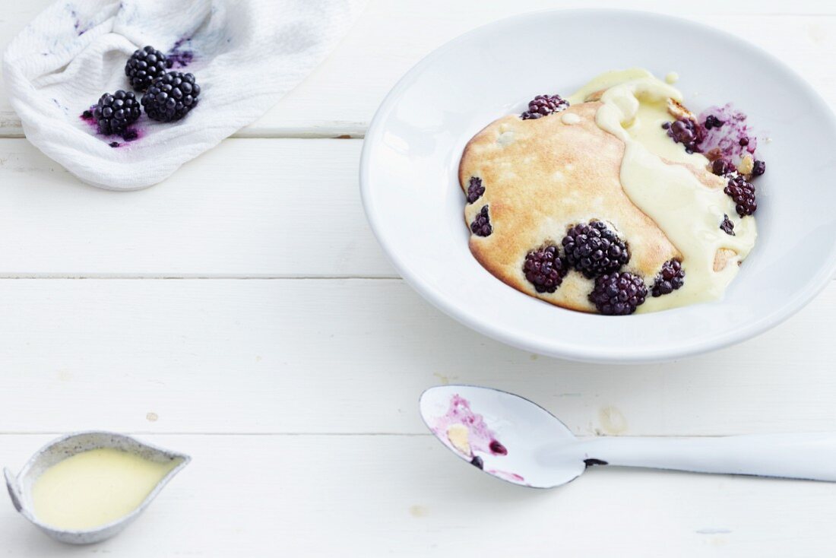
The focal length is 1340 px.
camera-to-golden baked pancake distance (cm)	58.8
camera range to the spoon bowl at pixel 508,427 (cm)	54.2
Euclidean distance the golden baked pancake at pixel 602,201 to the spoon bowl at pixel 508,427 (cm)	11.4
the blackberry at pixel 594,248 depth (from camera) (cm)	57.0
the point at 692,73 vs the point at 623,295 nearer camera	point at 623,295
camera depth of the point at 578,162 (cm)	60.3
the blackberry at pixel 594,248 distance from the point at 623,295 (cm)	2.4
depth reading for the point at 713,388 (cm)	56.7
